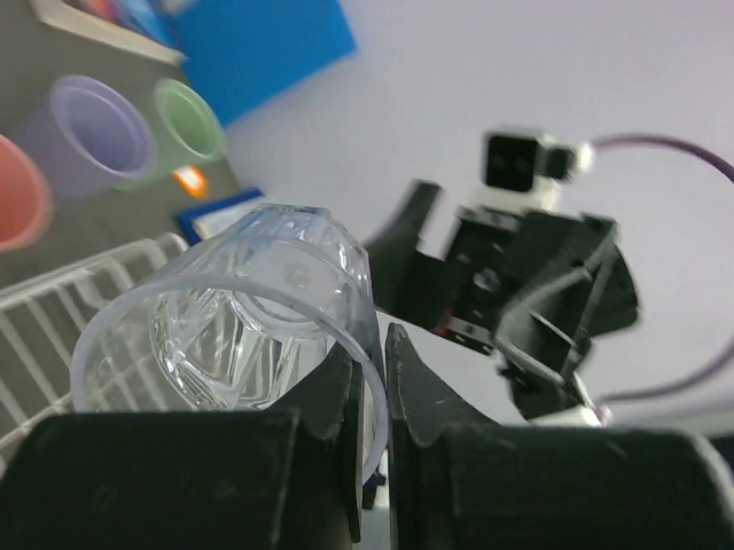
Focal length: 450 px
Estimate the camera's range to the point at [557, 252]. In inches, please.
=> about 10.0 inches
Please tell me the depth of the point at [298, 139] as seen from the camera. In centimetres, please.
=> about 76.0 centimetres
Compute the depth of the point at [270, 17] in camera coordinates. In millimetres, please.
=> about 675 millimetres
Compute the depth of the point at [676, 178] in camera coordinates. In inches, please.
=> about 25.2 inches
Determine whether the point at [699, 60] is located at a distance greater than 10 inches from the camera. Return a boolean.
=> true
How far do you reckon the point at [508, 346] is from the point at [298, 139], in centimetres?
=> about 63.7 centimetres
